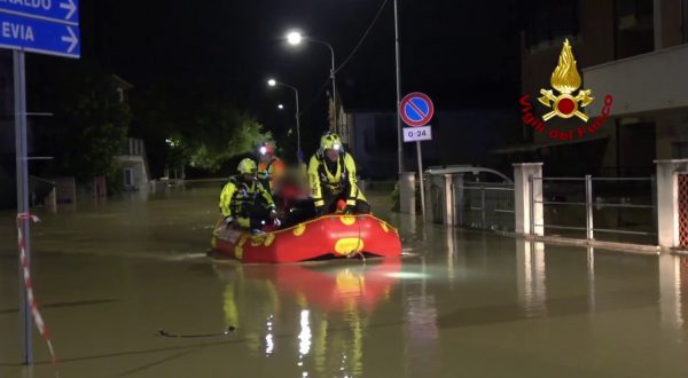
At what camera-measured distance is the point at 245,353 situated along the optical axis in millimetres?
7027

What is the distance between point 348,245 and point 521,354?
246 inches

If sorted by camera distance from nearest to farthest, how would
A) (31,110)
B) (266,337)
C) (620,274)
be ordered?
(266,337), (620,274), (31,110)

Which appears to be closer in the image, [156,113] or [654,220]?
[654,220]

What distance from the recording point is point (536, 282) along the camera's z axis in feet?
34.7

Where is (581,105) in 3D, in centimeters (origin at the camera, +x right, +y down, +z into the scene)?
(680, -238, 2181)

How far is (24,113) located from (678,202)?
1089 cm

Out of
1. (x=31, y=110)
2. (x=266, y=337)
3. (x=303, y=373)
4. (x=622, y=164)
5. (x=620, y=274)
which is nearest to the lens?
(x=303, y=373)

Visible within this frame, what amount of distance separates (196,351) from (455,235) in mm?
11010

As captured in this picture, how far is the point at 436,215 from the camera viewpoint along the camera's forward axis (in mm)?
20594

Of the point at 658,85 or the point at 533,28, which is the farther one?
the point at 533,28

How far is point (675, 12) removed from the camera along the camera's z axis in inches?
789

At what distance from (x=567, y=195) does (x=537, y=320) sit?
17648 millimetres

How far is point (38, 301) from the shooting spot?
1010 cm

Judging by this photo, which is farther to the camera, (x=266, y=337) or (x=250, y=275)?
(x=250, y=275)

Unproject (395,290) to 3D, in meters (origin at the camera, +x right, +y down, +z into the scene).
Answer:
(0.68, 1.35, 10.18)

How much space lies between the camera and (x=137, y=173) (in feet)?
204

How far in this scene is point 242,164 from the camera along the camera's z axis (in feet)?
46.0

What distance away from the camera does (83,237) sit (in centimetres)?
1972

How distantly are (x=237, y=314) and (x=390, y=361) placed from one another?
2747 mm

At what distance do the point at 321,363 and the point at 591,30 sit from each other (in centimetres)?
2832

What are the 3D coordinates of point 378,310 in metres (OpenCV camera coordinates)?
(0.40, 1.41, 8.80)

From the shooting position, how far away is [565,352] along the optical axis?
6793 mm
